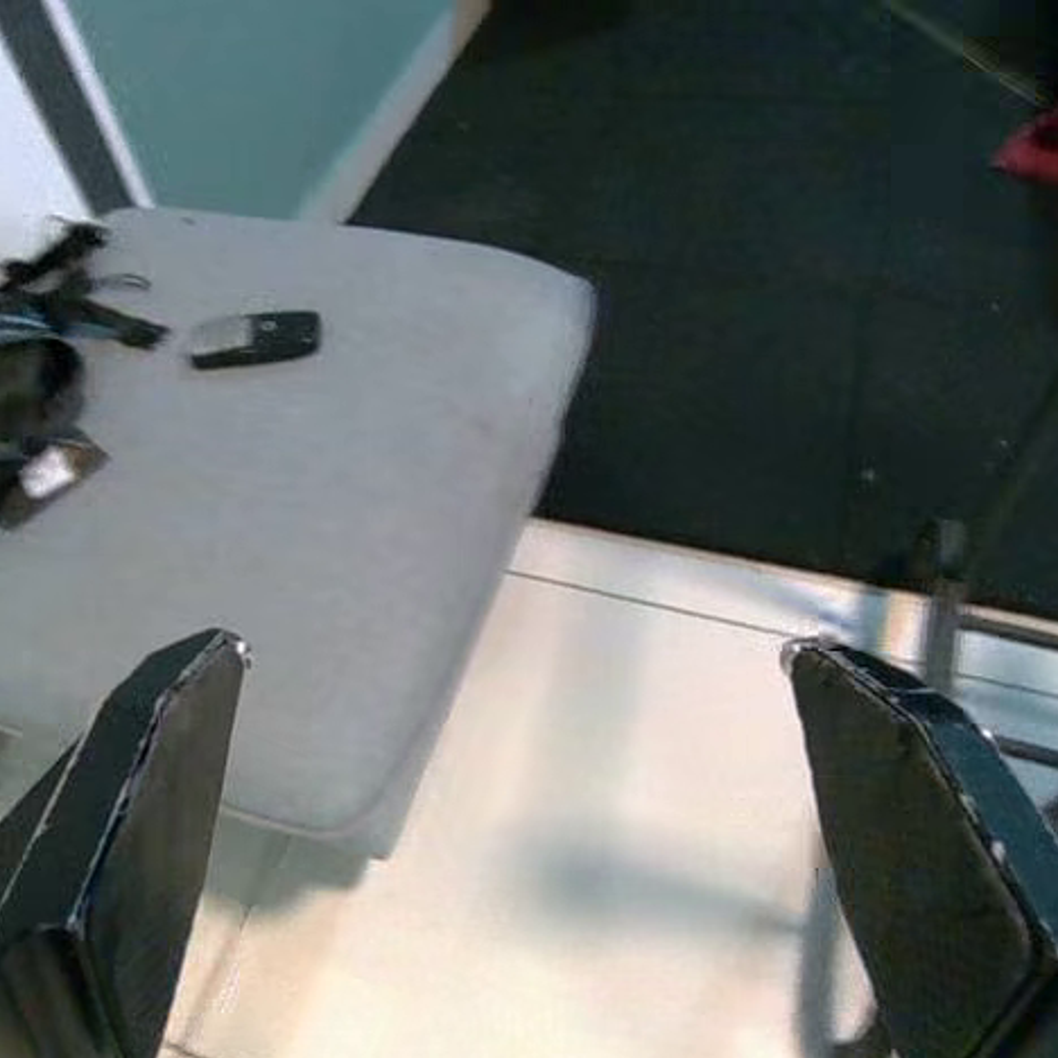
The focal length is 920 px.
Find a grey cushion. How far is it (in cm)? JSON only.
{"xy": [324, 507], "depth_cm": 59.7}
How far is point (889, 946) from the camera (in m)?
0.086
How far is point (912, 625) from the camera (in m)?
0.848
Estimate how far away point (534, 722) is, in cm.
84.1
